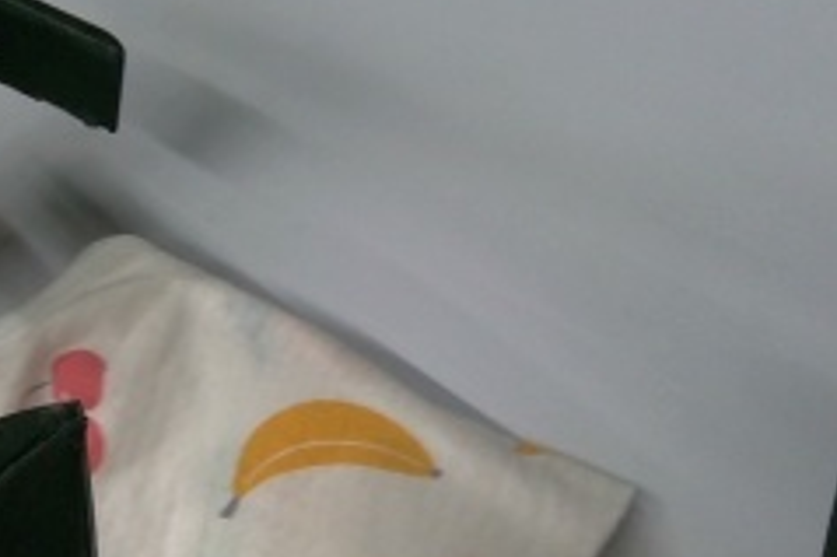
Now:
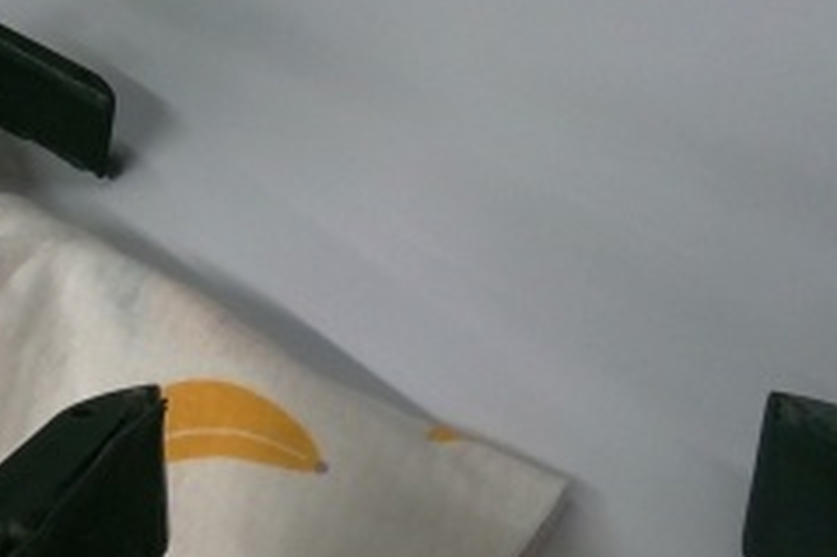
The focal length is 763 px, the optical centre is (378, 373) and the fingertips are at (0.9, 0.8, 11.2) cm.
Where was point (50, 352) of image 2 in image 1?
[184, 374]
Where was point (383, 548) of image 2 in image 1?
[490, 539]
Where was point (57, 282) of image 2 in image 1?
[191, 314]
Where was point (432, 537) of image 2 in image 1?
[528, 533]
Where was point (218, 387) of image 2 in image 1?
[343, 406]
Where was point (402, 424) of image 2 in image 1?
[495, 440]
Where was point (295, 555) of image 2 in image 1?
[416, 544]
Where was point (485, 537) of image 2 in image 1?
[573, 532]
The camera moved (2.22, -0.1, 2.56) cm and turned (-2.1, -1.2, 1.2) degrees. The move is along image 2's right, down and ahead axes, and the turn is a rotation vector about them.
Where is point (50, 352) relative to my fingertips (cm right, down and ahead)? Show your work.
In image 1: (184, 374)
Lens distortion: small
Corrected for the turn = (184, 374) rotated by (2.1, 1.2, -1.2) degrees = (201, 350)
Disparity in x = 201 - 50 = 151 px
Pixels from centre = 201 - 378 = -177 px
Depth = (focal length × move right - pixels from centre × move ahead) / disparity = (763 × 2.22 - (-177) × 2.56) / 151 = (1693.86 - (-453.12)) / 151 = 2146.98 / 151 = 14.2 cm
Right of the camera = (x - centre x) × depth / focal length = (50 - 378) × 14.2 / 763 = -6.1 cm
Down from the camera = (y - centre y) × depth / focal length = (352 - 373) × 14.2 / 763 = -0.4 cm
Offset = (right, down, depth) - fingertips = (-6.1, -0.4, 14.2) - (0.9, 0.8, 11.2) = (-7.0, -1.2, 3.0) cm
Would closing now pinch that exact spot? no
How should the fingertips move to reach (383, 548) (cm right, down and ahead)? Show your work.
In image 1: (490, 539)
Lens distortion: small
Corrected for the turn = (490, 539) rotated by (2.1, 1.2, -1.2) degrees = (509, 508)
Disparity in x = 509 - 383 = 126 px
Pixels from centre = 509 - 378 = 131 px
Depth = (focal length × move right - pixels from centre × move ahead) / disparity = (763 × 2.22 - 131 × 2.56) / 126 = (1693.86 - 335.36) / 126 = 1358.5 / 126 = 10.8 cm
Right of the camera = (x - centre x) × depth / focal length = (383 - 378) × 10.8 / 763 = 0.1 cm
Down from the camera = (y - centre y) × depth / focal length = (548 - 373) × 10.8 / 763 = 2.5 cm
Offset = (right, down, depth) - fingertips = (0.1, 2.5, 10.8) - (0.9, 0.8, 11.2) = (-0.8, 1.7, -0.4) cm
Would closing now pinch that exact spot? maybe
